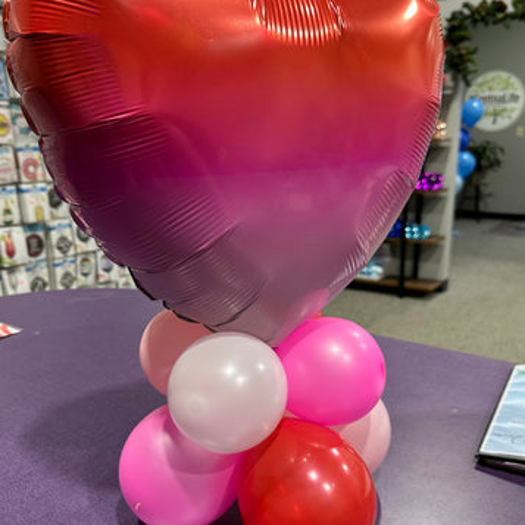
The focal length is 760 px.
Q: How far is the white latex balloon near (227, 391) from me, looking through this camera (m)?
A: About 0.699 meters.
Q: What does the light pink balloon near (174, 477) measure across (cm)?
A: About 12.1 centimeters.
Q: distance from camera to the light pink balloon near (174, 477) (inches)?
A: About 30.3 inches.
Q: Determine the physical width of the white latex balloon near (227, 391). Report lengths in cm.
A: About 11.2 centimeters.
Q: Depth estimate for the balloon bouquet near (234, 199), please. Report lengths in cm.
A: About 67.3 centimeters.
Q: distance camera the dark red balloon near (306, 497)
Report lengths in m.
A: About 0.721 meters.
